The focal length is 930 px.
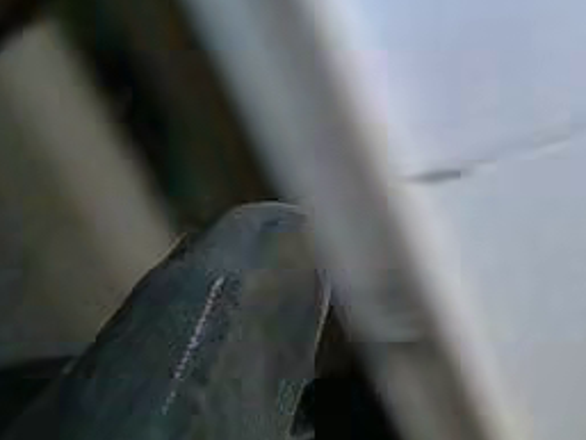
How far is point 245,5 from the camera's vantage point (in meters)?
0.42

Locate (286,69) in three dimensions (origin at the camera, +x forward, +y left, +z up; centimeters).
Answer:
(43.3, 0.3, 6.9)

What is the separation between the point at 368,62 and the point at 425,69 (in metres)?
0.03

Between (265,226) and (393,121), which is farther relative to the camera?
(393,121)

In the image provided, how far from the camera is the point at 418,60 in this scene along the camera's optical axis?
0.43 meters

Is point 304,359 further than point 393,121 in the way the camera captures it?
No

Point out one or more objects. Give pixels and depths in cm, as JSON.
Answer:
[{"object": "pale tiled wall column", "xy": [436, 69], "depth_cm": 43.0}]

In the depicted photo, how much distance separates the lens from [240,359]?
0.08m

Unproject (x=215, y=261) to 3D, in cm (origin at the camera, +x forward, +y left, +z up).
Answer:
(8.4, 0.7, -0.4)

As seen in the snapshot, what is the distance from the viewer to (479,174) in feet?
1.50

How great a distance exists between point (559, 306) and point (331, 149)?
0.16m

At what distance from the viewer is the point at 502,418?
53.8 cm

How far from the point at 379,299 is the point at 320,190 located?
0.08 meters

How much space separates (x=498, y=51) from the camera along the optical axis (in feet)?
1.39

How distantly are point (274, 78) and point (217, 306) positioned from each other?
1.211ft

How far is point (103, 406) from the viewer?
69mm

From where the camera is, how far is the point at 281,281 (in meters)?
0.09
